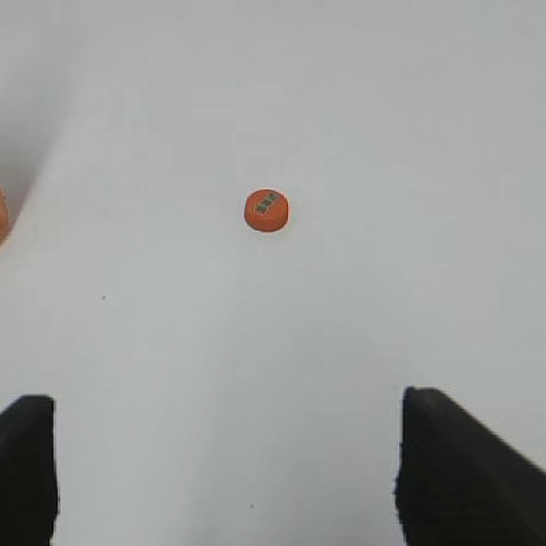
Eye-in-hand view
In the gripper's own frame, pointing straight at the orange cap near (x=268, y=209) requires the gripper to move down.
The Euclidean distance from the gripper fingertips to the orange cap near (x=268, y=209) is 329 mm.
